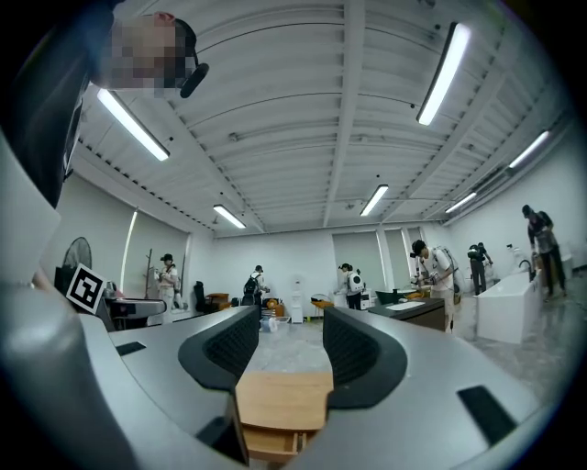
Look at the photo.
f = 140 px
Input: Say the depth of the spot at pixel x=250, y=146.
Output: about 1.60 m
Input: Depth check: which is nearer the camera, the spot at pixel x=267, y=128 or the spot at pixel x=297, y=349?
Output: the spot at pixel x=267, y=128
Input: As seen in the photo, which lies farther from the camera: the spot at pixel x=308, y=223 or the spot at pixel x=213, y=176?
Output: the spot at pixel x=308, y=223
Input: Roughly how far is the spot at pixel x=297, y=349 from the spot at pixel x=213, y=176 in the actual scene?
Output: about 2.97 m
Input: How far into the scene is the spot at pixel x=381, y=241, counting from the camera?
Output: about 3.88 m
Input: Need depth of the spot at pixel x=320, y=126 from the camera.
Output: about 1.36 m
